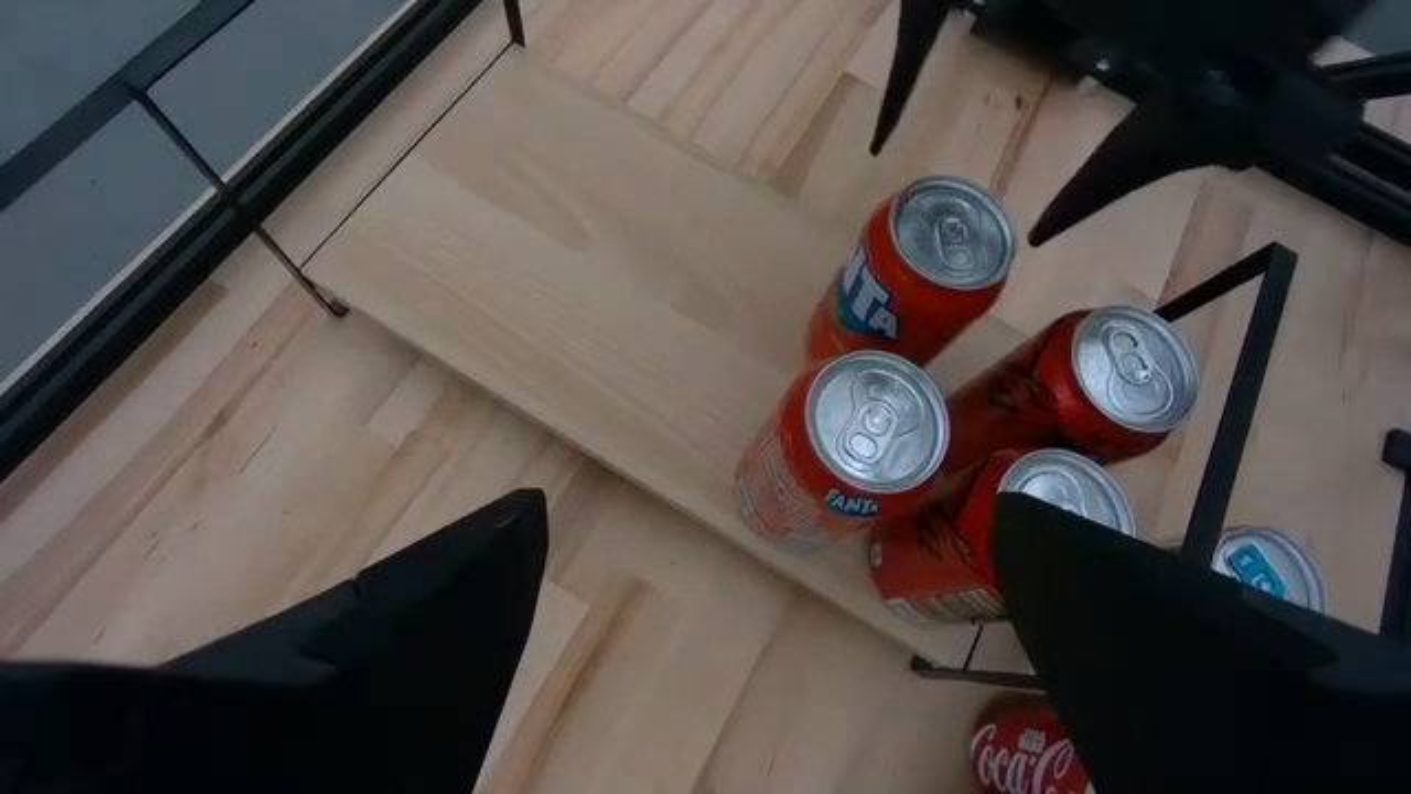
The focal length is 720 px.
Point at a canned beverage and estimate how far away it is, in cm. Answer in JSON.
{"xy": [922, 276], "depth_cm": 28.9}
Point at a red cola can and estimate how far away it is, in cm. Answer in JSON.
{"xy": [1090, 389], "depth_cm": 27.8}
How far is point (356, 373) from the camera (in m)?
0.408
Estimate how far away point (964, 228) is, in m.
0.295
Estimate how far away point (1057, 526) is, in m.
0.090
